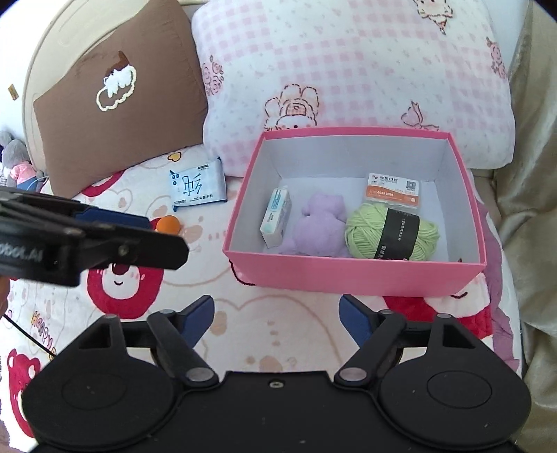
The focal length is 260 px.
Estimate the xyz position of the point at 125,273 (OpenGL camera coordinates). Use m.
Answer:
(-0.286, -0.060, -0.432)

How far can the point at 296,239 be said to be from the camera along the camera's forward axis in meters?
0.345

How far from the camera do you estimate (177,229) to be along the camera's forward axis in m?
0.442

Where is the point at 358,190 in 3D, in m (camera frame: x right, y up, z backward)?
(0.133, 0.081, -0.394)

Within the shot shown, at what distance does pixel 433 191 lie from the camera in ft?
1.174

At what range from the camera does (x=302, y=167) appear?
41.3 cm

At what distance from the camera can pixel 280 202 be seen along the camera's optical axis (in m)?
0.372

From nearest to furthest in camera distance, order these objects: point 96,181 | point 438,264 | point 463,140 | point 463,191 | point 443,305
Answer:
point 438,264, point 463,191, point 443,305, point 463,140, point 96,181

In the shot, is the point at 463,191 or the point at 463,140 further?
the point at 463,140

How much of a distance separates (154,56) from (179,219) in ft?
1.112

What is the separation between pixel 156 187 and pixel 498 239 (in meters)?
0.662

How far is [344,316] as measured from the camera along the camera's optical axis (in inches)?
5.17

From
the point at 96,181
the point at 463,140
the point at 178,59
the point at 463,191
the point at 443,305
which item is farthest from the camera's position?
the point at 96,181

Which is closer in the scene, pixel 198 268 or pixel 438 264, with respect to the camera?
pixel 438 264

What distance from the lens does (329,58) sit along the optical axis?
0.335 metres

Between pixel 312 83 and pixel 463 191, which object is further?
pixel 312 83

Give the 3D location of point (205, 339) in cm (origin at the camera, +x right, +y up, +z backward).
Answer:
(-9.7, -13.7, -33.6)

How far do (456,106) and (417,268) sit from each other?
1.026 ft

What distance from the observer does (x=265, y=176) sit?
1.252 ft

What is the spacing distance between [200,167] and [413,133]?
0.361 m

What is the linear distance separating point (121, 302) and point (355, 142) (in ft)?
1.551

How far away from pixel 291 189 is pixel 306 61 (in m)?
0.223

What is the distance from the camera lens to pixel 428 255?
0.271 m
